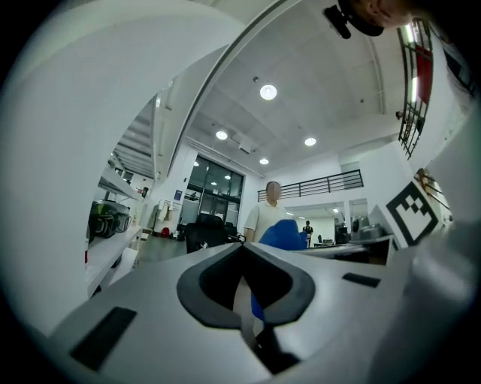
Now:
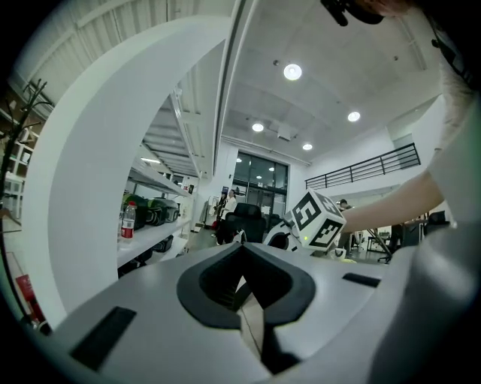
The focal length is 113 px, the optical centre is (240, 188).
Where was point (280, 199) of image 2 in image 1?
[233, 207]
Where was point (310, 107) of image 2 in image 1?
[274, 127]
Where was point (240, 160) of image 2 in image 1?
[198, 165]
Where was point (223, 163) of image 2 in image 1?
[180, 164]
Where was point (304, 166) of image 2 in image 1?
[258, 178]
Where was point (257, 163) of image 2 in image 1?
[214, 169]
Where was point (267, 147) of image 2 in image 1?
[227, 156]
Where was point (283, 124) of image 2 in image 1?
[246, 137]
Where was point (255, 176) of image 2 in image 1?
[211, 182]
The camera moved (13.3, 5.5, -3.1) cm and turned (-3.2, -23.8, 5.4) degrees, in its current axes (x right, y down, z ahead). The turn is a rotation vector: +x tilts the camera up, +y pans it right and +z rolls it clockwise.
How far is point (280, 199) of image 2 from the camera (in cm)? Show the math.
Same point in image 1: (233, 207)
Lens distortion: small
Without the rotation = (233, 207) rotated by (3.2, 23.8, -5.4) degrees = (283, 200)
Disparity in x = 283 − 280 = 3 px, too small to triangulate
Depth by eye ≈ 668.3 cm
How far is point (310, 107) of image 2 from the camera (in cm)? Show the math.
Same point in image 1: (274, 127)
Lens distortion: too large to triangulate
Depth by eye ≈ 397.5 cm
